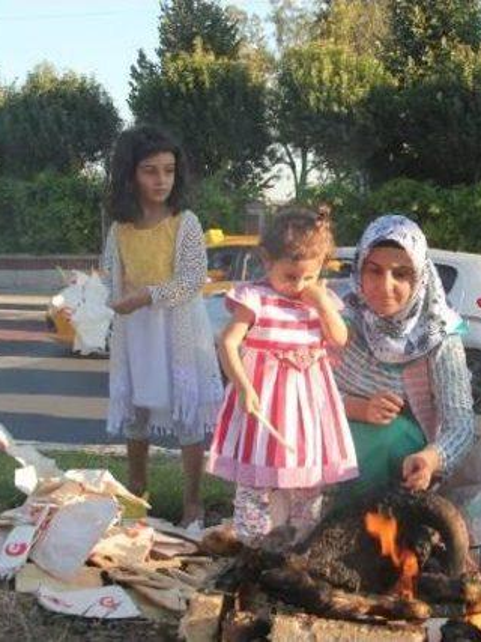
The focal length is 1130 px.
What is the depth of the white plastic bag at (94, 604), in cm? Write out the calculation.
Opposite edges: (37, 602), (135, 602)
Real size: about 35.5 cm
Size in pixels = 135 - 37 = 98 px
Depth = focal length * real size / size in pixels = 1130 * 35.5 / 98 = 409.3 cm
